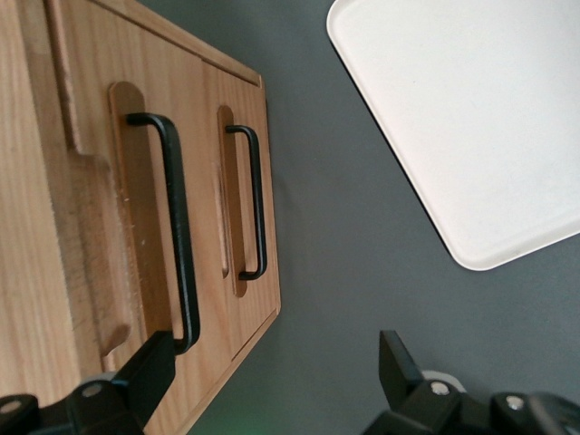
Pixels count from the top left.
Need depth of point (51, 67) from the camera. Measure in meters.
0.184m
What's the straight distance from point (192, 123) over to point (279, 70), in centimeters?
21.1cm
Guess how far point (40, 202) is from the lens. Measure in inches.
7.3in
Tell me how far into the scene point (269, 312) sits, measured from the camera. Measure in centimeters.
48.4cm
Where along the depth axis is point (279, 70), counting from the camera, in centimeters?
47.0cm
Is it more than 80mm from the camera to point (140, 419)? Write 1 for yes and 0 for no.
1
